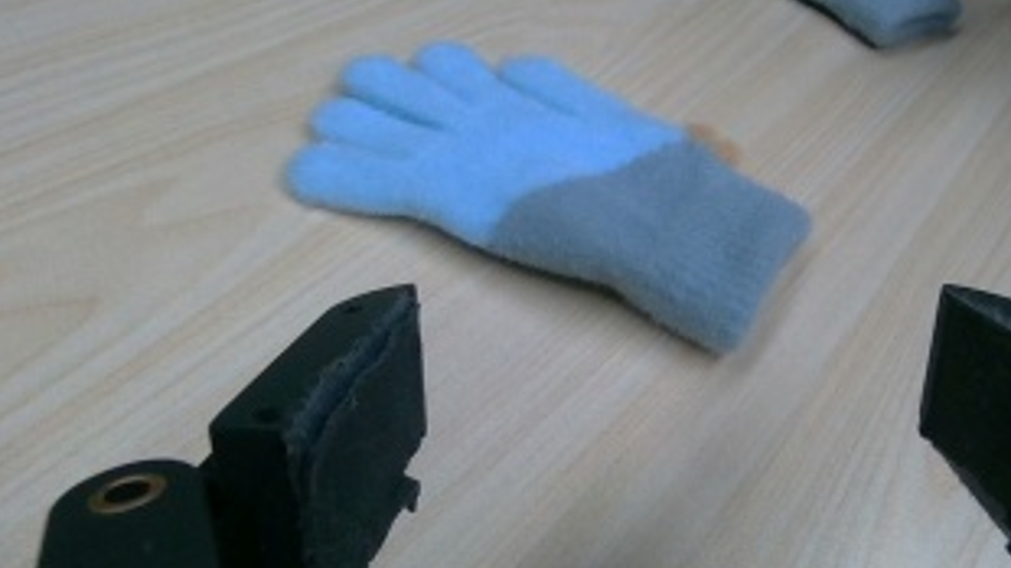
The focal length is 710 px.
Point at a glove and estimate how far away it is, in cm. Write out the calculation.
Position in the image: (503, 155)
Edges: (338, 98), (785, 261)
Size in pixels = sqrt((785 - 338)^2 + (261 - 98)^2) = 476 px
Actual size: about 12.9 cm
Distance from the camera = focal length * actual size / size in pixels = 710 * 12.9 / 476 = 19.2 cm
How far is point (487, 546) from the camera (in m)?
0.13
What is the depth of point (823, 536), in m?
0.15
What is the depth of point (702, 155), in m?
0.20
